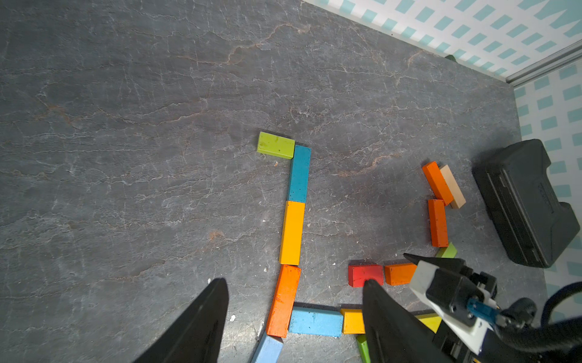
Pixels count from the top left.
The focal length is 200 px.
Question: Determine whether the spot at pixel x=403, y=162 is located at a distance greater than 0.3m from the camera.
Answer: yes

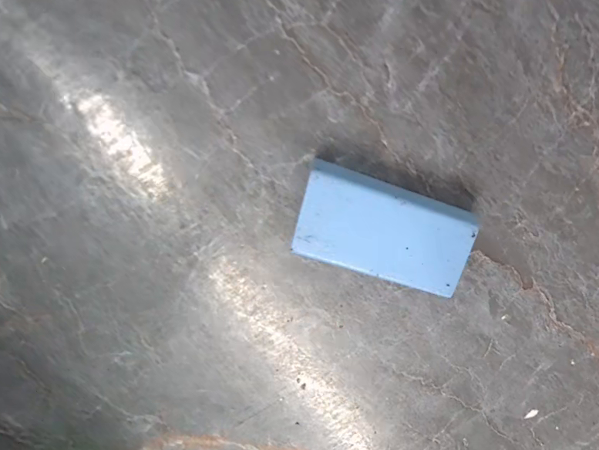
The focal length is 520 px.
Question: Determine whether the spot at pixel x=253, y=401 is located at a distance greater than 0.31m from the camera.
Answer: no

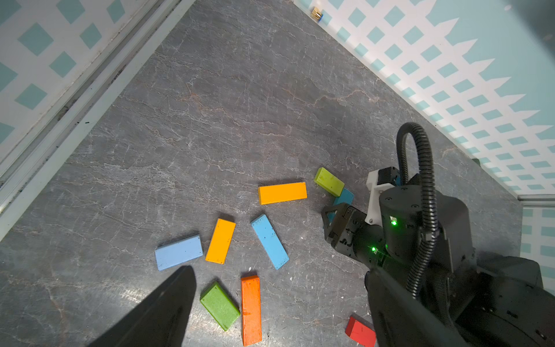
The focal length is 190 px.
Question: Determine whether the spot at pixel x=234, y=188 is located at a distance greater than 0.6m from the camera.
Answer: no

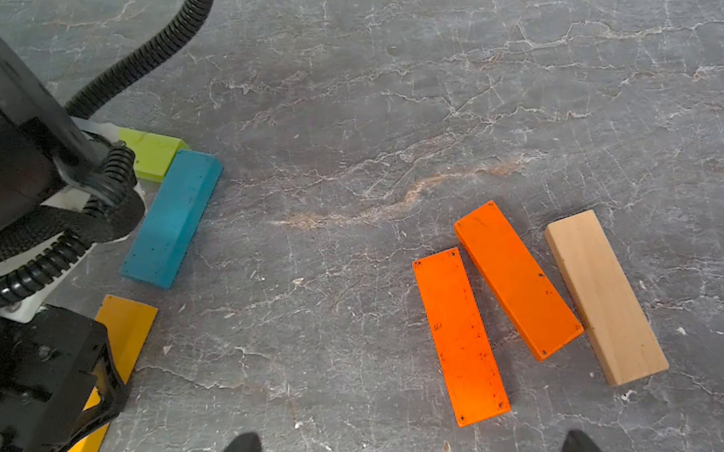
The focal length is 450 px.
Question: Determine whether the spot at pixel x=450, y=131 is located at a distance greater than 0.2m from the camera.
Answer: yes

